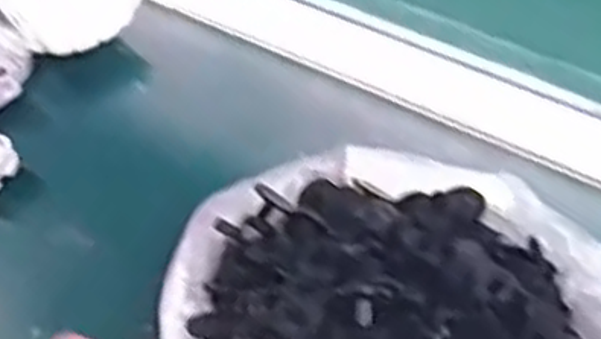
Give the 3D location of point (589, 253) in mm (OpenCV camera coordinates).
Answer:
(122, 35, 431)

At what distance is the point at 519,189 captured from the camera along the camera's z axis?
45.8 centimetres

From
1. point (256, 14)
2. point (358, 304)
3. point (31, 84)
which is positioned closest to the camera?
point (358, 304)

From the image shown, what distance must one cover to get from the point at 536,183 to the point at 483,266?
77 millimetres

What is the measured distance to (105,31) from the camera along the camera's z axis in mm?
558

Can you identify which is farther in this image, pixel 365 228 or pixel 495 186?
pixel 495 186

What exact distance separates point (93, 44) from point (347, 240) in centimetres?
22.2

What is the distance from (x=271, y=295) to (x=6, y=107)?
8.88 inches

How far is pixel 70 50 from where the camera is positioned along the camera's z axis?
54.0 centimetres

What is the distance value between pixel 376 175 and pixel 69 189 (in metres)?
0.219

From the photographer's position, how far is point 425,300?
395mm

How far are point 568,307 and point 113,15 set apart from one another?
293 mm

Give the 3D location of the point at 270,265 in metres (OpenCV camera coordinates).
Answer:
(-0.012, 0.039, 0.411)

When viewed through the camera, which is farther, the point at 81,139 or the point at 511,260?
the point at 81,139

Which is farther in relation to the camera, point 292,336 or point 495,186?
point 495,186

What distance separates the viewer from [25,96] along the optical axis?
1.819 ft

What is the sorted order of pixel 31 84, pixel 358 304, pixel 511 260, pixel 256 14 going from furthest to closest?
1. pixel 256 14
2. pixel 31 84
3. pixel 511 260
4. pixel 358 304

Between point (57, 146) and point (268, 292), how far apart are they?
222 millimetres

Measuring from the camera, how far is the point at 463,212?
0.431m

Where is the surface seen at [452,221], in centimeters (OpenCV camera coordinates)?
(6.3, 2.2, 42.4)

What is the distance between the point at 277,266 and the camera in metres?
0.408

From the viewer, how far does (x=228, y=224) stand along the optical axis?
0.446m

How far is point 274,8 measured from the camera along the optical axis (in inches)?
28.06
